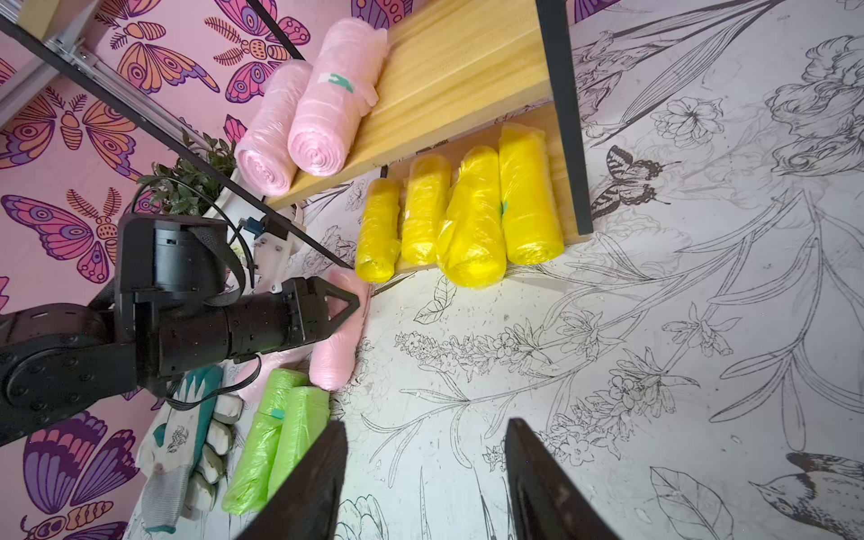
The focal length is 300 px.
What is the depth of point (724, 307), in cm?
22.9
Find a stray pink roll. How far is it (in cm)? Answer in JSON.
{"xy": [334, 353], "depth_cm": 36.3}
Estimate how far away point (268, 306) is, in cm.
30.1
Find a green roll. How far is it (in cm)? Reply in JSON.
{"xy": [307, 409], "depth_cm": 33.9}
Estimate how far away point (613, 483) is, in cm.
21.8
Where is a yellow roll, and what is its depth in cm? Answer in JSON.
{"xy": [529, 218], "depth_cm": 28.7}
